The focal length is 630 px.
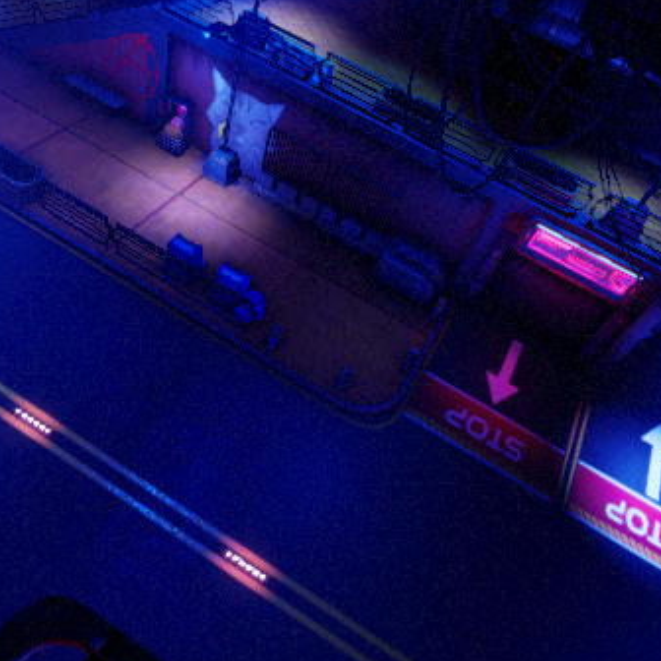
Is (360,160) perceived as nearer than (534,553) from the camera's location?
No

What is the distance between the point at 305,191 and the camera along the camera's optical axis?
70.2 feet

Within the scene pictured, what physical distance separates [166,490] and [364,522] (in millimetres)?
4934

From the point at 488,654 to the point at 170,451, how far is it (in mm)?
8803

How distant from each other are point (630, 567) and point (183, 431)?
12.3 metres

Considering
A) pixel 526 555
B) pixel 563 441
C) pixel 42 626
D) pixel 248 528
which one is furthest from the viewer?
pixel 563 441

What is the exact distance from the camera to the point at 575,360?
2144 cm

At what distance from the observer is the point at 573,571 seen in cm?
1680

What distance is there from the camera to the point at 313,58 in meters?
18.4

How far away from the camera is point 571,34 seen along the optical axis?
1058 cm

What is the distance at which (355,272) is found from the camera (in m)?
21.2

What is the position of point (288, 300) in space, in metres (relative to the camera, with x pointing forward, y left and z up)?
(19.70, 1.33, 1.04)

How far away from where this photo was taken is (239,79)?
66.4 feet

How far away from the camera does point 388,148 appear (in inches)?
761

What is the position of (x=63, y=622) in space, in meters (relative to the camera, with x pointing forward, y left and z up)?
(1.97, 0.80, -0.86)

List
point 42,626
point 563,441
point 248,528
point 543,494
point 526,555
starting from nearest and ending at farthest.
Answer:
point 42,626 → point 248,528 → point 526,555 → point 543,494 → point 563,441

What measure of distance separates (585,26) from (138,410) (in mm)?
13646

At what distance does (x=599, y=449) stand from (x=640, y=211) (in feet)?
23.8

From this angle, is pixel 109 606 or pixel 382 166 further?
pixel 382 166

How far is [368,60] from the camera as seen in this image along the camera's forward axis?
2164cm

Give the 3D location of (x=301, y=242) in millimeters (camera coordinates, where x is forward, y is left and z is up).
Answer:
(21398, 980, 3087)

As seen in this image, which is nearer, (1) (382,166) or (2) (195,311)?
(2) (195,311)

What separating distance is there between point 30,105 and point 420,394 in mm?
17283
